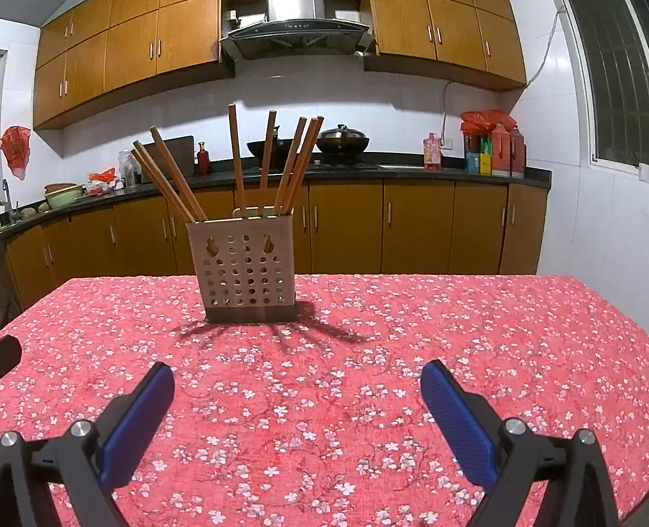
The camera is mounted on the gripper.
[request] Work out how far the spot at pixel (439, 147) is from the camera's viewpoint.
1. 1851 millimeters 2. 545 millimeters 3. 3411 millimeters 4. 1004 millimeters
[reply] 1
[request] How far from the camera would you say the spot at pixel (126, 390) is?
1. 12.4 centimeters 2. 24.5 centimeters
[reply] 2
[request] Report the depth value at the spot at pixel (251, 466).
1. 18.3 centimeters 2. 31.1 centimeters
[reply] 1
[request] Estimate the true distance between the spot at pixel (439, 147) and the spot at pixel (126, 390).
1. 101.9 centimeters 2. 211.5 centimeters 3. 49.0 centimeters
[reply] 2
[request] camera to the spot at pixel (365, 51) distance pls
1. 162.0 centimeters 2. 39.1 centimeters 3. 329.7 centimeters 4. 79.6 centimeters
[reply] 1
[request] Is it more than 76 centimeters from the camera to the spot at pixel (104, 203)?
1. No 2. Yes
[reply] 2
